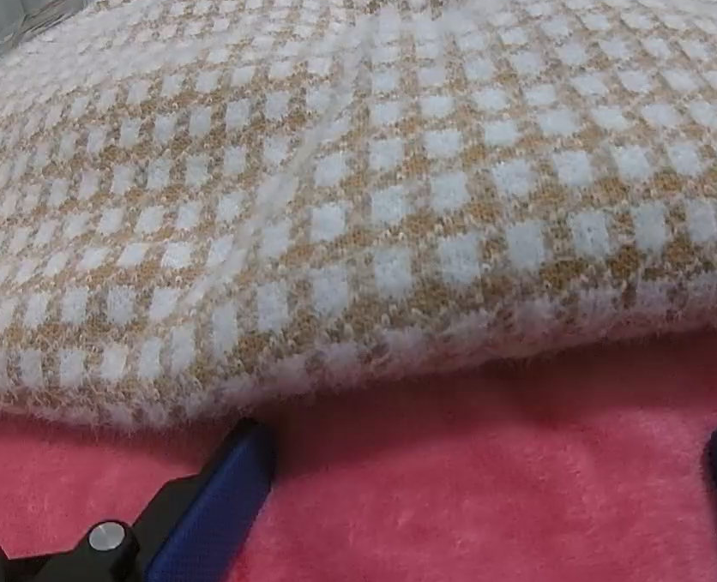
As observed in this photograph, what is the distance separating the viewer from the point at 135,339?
0.383 feet

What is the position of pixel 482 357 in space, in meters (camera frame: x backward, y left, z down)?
(-0.097, -0.023, 0.013)

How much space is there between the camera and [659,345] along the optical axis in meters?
0.104

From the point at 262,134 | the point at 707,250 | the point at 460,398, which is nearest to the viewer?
the point at 707,250

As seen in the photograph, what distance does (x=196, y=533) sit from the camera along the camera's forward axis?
82 mm

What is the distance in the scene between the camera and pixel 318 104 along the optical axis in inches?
5.67

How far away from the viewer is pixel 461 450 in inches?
4.00

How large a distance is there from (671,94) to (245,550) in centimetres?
13.8

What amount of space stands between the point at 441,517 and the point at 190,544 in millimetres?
47

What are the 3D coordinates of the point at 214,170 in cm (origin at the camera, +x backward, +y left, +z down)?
(-14.3, 4.2, -3.3)

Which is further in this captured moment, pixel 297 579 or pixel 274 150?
pixel 274 150

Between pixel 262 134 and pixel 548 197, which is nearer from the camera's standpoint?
pixel 548 197

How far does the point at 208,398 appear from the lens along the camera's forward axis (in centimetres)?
10.7

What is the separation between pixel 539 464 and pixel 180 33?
19.6 cm

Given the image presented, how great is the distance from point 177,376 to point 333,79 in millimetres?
94

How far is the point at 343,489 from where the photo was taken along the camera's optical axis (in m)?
0.102

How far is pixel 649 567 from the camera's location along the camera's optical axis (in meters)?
0.077

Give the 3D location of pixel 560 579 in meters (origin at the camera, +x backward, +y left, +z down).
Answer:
(-0.081, -0.034, 0.053)

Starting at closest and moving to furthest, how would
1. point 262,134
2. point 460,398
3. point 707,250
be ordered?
point 707,250 → point 460,398 → point 262,134

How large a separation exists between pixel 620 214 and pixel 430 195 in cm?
3.6

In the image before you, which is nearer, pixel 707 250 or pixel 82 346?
pixel 707 250

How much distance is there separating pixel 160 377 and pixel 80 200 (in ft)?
0.220

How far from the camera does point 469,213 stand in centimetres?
9.5
